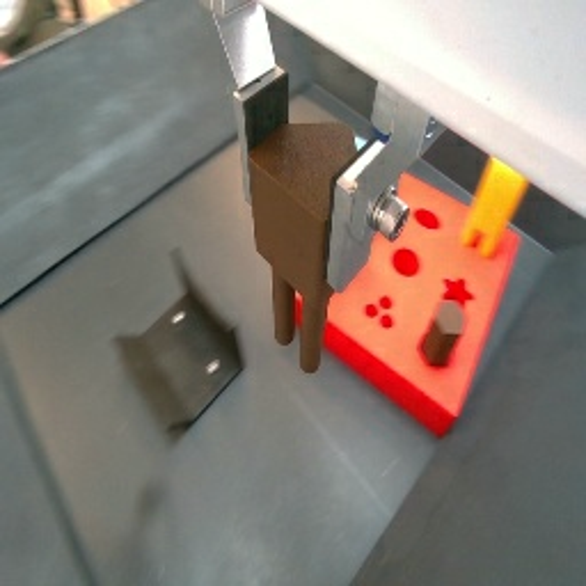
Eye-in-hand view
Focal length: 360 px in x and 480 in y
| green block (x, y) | Not in view |
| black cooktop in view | No |
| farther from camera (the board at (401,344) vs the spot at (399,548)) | The board at (401,344) |
